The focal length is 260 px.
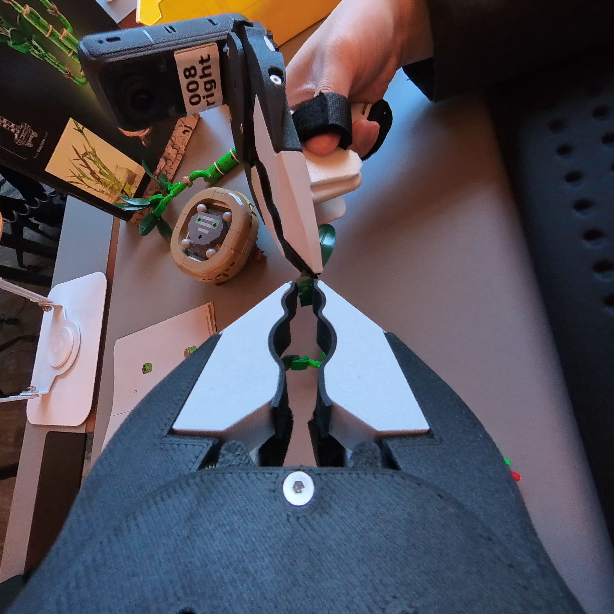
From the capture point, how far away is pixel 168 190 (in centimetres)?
34.3

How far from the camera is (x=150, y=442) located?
0.202 ft

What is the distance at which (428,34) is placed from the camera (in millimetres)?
184

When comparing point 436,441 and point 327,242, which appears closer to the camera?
point 436,441

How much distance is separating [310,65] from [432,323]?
201 mm

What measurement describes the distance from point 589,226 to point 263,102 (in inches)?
8.43

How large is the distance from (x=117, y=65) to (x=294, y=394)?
257 millimetres

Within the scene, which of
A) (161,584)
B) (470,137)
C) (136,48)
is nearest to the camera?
(161,584)

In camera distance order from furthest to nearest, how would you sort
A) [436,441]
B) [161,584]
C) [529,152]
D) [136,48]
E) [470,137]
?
[470,137] > [529,152] > [136,48] > [436,441] > [161,584]

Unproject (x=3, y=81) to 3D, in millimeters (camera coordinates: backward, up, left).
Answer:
(-240, 207, 280)

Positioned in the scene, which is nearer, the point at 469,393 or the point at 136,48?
the point at 136,48

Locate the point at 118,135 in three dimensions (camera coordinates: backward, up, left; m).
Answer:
(-0.319, 0.210, 0.231)

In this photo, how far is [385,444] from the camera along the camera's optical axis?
0.062 m

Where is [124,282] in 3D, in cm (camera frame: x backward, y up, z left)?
(-38.5, 3.7, 27.0)

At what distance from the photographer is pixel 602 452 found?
15.0 cm

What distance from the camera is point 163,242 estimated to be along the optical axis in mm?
368

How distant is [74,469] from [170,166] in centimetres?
43.8

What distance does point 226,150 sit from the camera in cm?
35.2

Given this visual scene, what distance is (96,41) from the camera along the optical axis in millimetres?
141

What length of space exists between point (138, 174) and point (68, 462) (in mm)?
405

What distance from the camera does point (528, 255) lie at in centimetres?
19.5

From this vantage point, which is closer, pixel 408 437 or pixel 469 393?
pixel 408 437

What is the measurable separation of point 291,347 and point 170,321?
17.7cm
